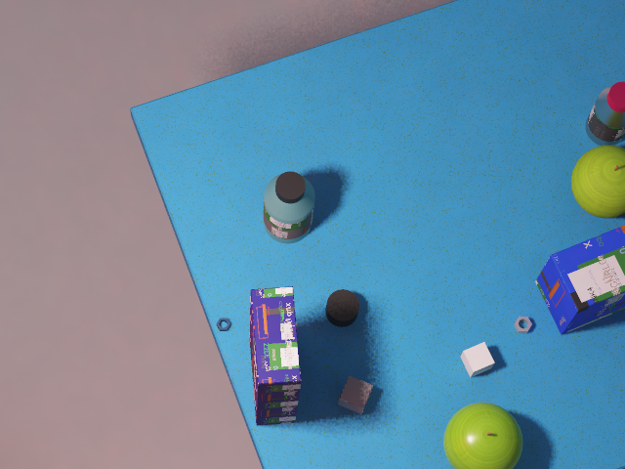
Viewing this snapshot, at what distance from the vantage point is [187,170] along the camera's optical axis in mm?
1805

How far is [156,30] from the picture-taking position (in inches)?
109.99

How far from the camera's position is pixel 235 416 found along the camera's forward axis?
259.3 centimetres

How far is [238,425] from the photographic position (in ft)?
8.493

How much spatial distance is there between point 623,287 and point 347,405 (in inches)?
11.95

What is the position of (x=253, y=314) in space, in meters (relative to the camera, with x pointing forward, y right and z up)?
(1.566, -0.055, -0.074)

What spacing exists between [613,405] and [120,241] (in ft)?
3.714

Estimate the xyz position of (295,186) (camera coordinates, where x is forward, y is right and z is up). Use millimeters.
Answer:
(1688, -17, 49)

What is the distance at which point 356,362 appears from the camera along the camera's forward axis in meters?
1.745

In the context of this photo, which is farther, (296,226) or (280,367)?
(296,226)

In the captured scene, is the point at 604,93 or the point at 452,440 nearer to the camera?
the point at 452,440

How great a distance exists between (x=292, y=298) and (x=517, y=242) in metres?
0.329

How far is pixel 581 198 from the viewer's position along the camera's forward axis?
69.56 inches

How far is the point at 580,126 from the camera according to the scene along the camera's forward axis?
6.035ft

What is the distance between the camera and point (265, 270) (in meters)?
1.773

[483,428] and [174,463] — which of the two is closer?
[483,428]

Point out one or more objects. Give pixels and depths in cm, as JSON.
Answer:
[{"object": "bottle", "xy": [288, 207], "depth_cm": 170.0}, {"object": "cube", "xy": [354, 395], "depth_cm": 170.6}]

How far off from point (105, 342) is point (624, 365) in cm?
108.3
